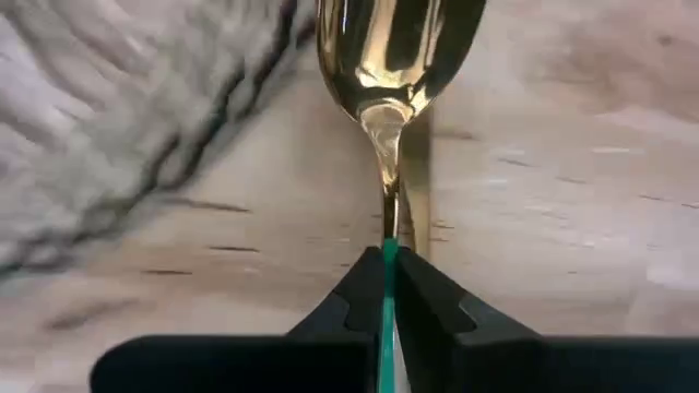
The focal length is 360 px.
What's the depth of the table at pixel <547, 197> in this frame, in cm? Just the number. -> 12.4
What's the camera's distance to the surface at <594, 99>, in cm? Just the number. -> 11.8
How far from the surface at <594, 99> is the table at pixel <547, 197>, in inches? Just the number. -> 1.4
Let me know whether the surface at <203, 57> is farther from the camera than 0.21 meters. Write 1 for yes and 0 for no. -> 0
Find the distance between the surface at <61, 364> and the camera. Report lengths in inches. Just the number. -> 4.9
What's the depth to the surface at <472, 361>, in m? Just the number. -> 0.051
